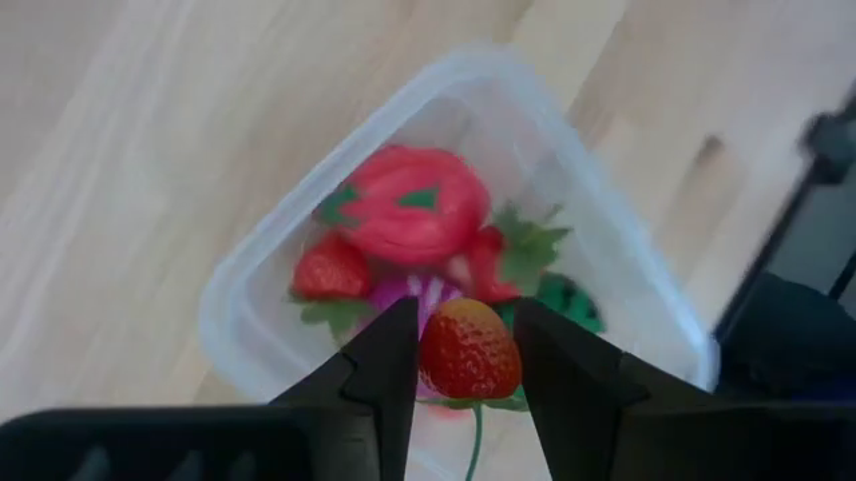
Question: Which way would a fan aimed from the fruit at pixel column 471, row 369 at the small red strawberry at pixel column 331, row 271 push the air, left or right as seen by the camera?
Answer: Left

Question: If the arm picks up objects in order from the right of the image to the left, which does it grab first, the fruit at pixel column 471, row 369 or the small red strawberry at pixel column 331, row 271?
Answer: The fruit

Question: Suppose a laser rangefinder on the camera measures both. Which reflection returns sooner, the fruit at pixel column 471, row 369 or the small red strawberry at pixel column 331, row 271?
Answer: The fruit

